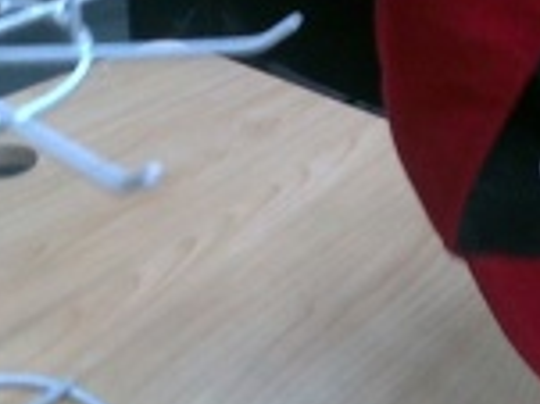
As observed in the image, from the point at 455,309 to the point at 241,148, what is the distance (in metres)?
0.215

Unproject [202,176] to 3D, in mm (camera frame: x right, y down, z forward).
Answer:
(-49, -18, 552)

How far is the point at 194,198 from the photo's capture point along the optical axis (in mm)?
528

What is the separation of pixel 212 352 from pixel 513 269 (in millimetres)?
182

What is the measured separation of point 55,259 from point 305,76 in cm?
142.1

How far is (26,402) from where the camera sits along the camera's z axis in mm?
371

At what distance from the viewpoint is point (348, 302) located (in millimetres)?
448

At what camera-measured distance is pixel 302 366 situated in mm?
403

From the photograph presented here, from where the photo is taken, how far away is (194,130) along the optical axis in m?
0.609

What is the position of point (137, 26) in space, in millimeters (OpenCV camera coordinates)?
(-296, -389, 1718)

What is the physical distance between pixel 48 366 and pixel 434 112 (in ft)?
0.839

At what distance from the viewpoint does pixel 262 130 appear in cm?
61.4

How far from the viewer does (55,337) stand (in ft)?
1.345

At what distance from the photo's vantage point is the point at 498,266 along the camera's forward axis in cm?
27.7

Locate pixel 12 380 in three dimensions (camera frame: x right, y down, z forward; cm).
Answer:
(-12.7, 8.8, 37.7)

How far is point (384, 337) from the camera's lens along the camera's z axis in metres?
0.425

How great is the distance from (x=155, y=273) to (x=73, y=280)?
1.89 inches
